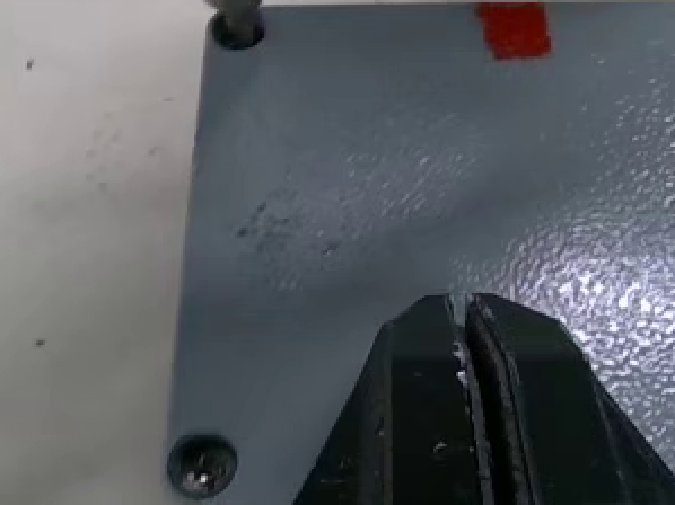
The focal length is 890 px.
Operator: If I'm looking through this camera, how far away is pixel (384, 147)?
Robot: approximately 112 mm
Operator: Find the distance between pixel (319, 379) and pixel (558, 102).
Robot: approximately 49 mm
Operator: Work out how far pixel (533, 436) is from the camera's viewpoint.
Robot: approximately 70 mm
Operator: How much distance lies between pixel (581, 86) and pixel (384, 147), point to point?
Robot: approximately 28 mm
Operator: Report the depth value at pixel (181, 494).
Robot: approximately 94 mm
